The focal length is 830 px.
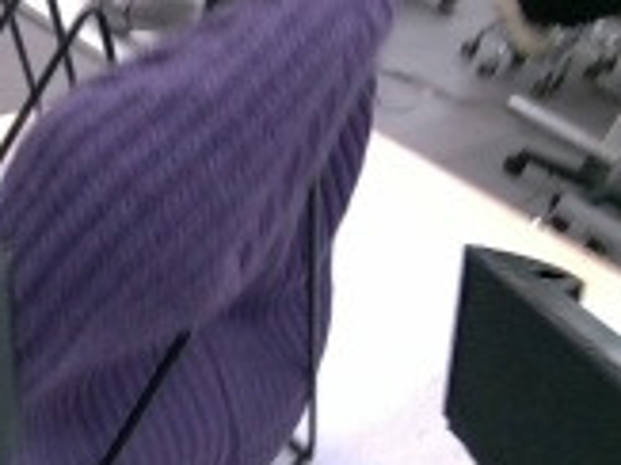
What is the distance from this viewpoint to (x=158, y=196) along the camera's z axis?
154 mm

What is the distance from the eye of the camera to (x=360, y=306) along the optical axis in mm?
493

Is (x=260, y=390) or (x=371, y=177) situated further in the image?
(x=371, y=177)

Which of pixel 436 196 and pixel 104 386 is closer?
pixel 104 386

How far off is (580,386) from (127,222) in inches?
3.68

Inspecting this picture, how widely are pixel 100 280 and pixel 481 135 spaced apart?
8.481 ft

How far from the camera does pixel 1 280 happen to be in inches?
3.57

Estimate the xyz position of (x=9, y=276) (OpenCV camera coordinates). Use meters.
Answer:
(-0.036, 0.005, 0.095)

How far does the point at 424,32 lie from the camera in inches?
134.73

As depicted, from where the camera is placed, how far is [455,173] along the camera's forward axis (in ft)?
7.763

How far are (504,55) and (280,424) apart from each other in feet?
10.405

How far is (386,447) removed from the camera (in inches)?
15.78

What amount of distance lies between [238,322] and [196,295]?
4.38 inches

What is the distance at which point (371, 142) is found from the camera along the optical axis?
742 millimetres

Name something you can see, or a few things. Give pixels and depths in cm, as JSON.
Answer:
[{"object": "hat", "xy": [188, 249], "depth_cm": 16.1}]

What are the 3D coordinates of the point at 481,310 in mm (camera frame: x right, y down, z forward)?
(19, 9, 102)

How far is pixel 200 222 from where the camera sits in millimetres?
160
